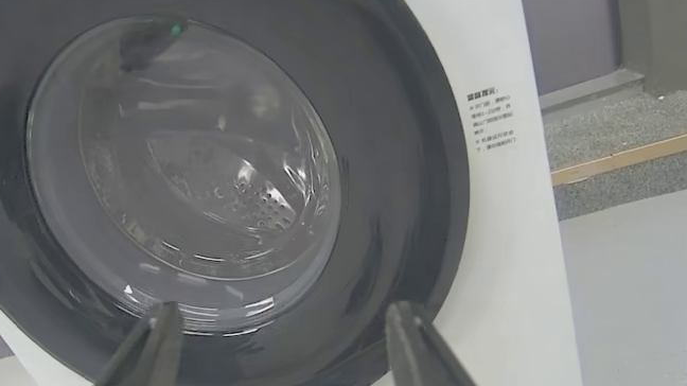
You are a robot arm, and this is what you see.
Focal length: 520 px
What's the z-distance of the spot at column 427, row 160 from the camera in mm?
Its depth is about 391 mm.
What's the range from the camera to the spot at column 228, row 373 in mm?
Approximately 503 mm.
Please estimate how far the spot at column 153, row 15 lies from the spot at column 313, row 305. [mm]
That's roughly 279 mm.
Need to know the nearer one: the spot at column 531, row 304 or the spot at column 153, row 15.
The spot at column 153, row 15 is the nearer one.
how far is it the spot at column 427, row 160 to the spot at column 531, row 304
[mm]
Just about 185 mm.
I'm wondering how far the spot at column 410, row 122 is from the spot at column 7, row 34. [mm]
The distance is about 321 mm.
